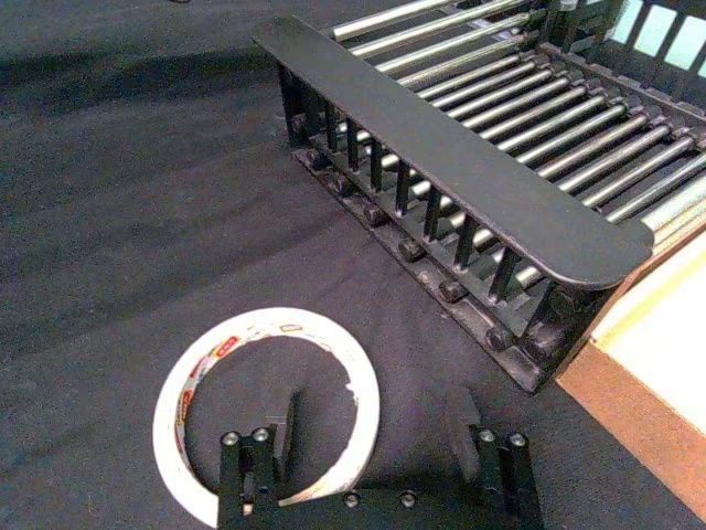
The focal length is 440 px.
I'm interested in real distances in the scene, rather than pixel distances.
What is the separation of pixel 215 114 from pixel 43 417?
0.242 meters

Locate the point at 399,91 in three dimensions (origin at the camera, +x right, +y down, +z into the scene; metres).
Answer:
(0.019, -0.076, 0.183)

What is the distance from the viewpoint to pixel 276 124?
32.7 centimetres

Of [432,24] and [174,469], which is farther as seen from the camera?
[432,24]

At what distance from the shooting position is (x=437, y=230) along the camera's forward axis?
22.5 centimetres

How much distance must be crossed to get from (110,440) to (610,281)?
0.194 metres

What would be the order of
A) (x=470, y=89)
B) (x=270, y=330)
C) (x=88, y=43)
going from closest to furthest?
(x=270, y=330) → (x=470, y=89) → (x=88, y=43)

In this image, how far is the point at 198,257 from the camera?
24.3 cm

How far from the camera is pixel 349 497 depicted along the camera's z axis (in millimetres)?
122

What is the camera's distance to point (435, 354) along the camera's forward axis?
20.0 centimetres

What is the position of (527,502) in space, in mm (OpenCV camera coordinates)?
(56, 75, 139)

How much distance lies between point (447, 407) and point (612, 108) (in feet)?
0.827

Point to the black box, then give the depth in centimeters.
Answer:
(441, 142), 15.8 centimeters

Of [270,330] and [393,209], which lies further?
[393,209]

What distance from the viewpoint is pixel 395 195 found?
24.3 centimetres

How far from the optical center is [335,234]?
9.88 inches

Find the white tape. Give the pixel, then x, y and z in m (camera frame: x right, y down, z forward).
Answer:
(268, 409), at (-0.035, 0.055, 0.173)

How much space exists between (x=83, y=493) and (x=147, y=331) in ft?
0.239

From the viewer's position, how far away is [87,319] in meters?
0.219
